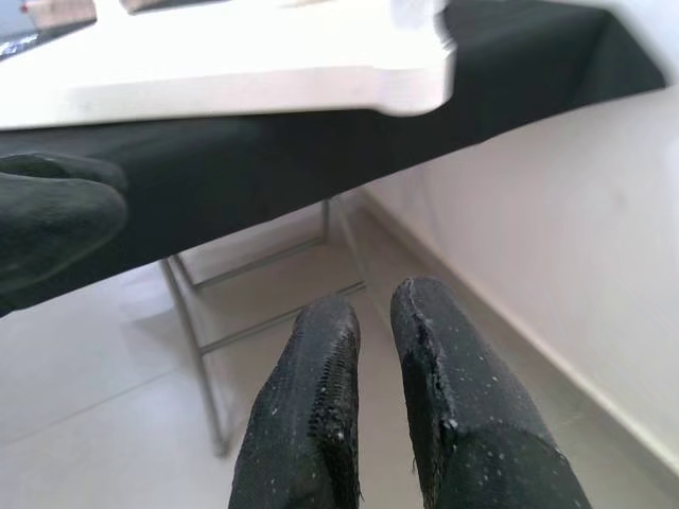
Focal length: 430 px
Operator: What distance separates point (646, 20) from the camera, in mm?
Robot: The depth is 449 mm.
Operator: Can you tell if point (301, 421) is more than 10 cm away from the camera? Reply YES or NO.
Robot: NO.
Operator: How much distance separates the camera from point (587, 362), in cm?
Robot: 77.7 cm or so.
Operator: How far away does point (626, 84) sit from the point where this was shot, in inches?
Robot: 19.0 in.
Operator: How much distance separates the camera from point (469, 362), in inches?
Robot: It's 2.6 in away.
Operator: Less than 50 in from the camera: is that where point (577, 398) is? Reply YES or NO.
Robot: YES.
